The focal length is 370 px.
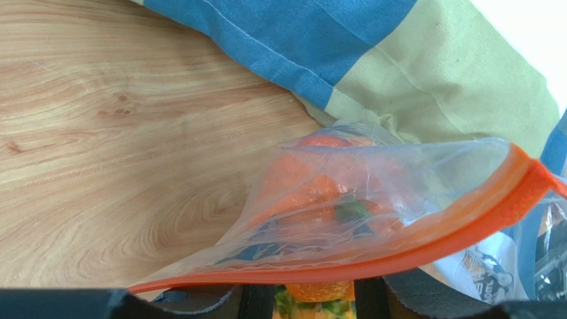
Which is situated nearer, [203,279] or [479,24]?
[203,279]

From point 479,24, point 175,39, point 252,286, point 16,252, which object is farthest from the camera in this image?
point 175,39

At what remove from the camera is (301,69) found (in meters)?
0.302

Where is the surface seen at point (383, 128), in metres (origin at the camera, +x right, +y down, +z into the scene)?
(0.093, -0.028, 0.336)

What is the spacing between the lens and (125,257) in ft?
0.914

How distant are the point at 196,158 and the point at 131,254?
8.9cm

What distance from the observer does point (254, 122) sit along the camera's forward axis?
0.342 metres

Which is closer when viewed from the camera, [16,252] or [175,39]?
[16,252]

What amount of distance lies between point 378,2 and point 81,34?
0.740 feet

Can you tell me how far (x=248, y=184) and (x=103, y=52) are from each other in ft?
0.503

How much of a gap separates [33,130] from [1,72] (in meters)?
0.044

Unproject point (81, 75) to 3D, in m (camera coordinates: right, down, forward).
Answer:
(-0.151, -0.063, 0.296)

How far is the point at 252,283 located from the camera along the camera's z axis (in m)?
0.084

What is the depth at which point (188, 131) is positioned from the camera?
318mm

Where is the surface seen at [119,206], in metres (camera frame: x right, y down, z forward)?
(-0.121, 0.035, 0.285)

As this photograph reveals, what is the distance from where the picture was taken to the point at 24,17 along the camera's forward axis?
11.45 inches

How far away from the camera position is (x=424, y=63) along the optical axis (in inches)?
11.26

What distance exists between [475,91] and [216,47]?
226mm

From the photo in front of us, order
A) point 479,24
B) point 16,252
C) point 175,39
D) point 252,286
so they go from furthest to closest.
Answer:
1. point 175,39
2. point 479,24
3. point 16,252
4. point 252,286

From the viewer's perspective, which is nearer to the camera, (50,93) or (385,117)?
(50,93)

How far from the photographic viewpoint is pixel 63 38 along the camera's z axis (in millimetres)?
298

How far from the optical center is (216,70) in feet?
1.112

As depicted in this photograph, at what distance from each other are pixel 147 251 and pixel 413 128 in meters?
0.245
